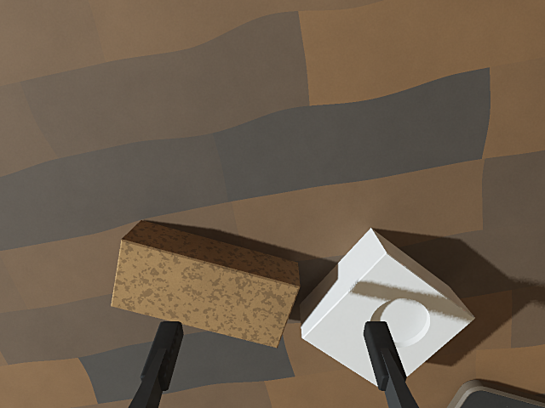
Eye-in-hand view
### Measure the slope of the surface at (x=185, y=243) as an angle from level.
Around 90°

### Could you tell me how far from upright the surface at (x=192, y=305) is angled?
Around 90°

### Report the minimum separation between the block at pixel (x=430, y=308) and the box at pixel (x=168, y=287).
Around 0.4 inches

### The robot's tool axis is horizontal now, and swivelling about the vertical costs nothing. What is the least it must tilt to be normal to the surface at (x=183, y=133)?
Around 90°

